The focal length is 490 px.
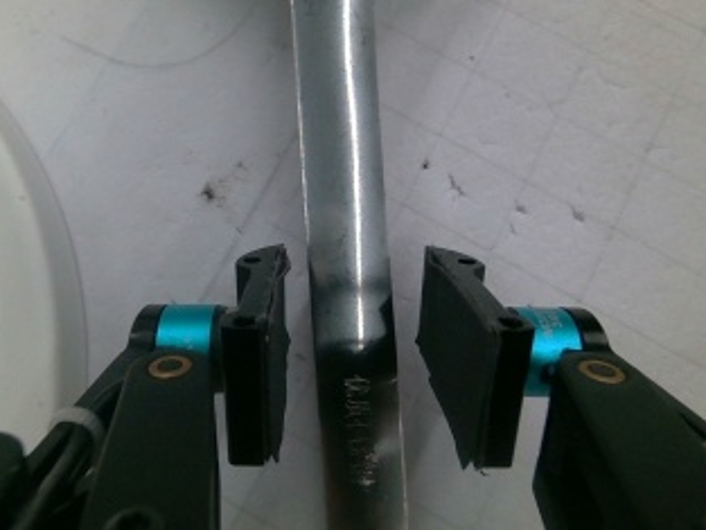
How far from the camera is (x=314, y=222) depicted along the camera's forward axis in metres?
0.091

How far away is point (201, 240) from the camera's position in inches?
4.34

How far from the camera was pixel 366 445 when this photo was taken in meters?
0.087

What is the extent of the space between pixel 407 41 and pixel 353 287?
0.229 ft

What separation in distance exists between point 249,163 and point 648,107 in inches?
3.90

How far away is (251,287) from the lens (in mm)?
76

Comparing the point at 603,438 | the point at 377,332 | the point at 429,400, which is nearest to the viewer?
the point at 603,438

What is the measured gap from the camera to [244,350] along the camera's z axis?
67 mm

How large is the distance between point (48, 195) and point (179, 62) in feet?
0.146

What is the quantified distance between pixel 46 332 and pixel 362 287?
0.067 meters

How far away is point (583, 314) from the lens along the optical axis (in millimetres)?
83

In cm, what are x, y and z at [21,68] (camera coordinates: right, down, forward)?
(-8.1, -4.8, 11.0)

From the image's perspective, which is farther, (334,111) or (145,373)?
(334,111)

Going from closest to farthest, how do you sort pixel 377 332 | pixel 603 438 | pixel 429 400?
pixel 603 438 → pixel 377 332 → pixel 429 400

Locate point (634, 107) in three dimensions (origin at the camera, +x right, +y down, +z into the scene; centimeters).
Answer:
(6.9, -3.9, 12.7)

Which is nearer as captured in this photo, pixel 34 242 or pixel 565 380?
pixel 565 380

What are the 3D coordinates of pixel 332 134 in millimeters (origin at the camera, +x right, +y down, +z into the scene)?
(-4, -25, 93)

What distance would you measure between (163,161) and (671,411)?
4.16 inches

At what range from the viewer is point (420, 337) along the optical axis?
0.100m

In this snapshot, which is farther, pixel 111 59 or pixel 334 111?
pixel 111 59

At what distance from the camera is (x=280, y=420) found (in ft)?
0.266

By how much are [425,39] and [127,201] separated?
8.3 cm

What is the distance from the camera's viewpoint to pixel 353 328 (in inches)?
3.48
